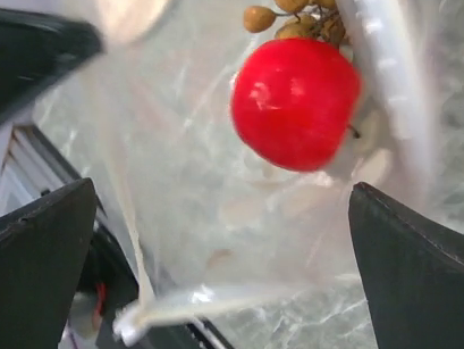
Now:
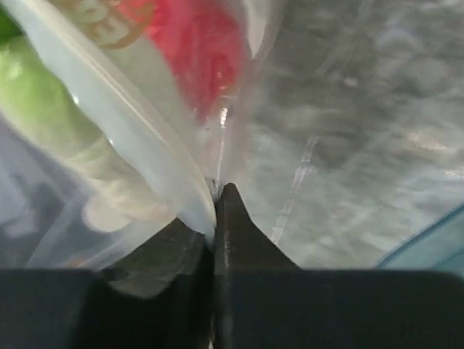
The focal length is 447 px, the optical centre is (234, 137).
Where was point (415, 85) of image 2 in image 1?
[454, 118]
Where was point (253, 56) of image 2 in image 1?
hidden
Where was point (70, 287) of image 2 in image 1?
on the gripper
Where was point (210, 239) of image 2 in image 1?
on the gripper
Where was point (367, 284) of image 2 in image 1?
on the gripper
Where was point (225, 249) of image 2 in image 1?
on the gripper
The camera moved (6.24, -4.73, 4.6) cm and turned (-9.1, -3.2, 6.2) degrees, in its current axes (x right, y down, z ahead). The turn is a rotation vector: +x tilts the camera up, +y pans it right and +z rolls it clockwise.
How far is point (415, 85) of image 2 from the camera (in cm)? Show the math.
In image 1: (454, 118)
Lens distortion: small
Corrected for the turn = (454, 118) rotated by (9.1, 3.2, -6.2) degrees = (484, 18)
Shift in x = 484 − 415 = 69 px
Pixels from centre = 484 − 234 = 250 px
Depth = (focal length × move right − pixels from centre × move ahead) / shift = (447 × 6.24 − 250 × 4.6) / 69 = (2789.28 − 1150) / 69 = 1639.28 / 69 = 23.8 cm
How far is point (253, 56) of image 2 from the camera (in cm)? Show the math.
In image 1: hidden, so can't triangulate
Depth by eye ≈ 30.5 cm
